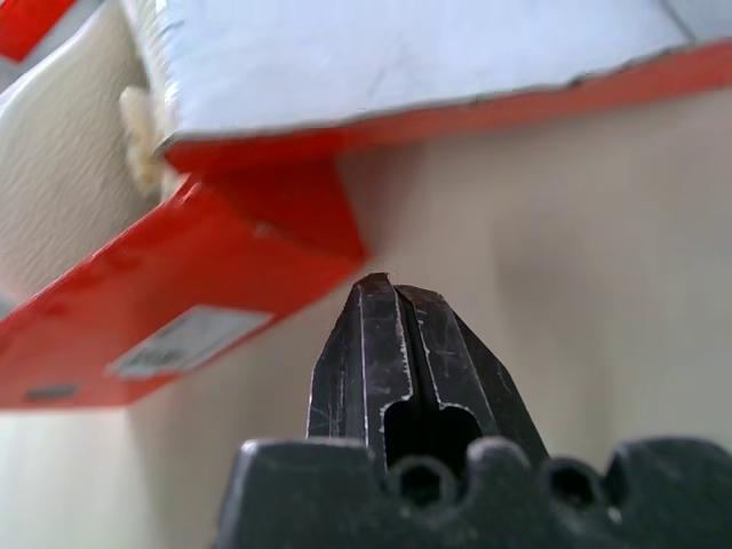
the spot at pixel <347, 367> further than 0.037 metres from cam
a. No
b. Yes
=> b
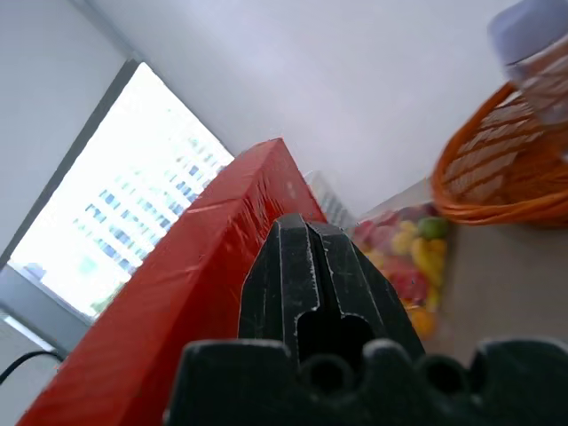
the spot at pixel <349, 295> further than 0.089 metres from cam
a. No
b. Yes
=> a
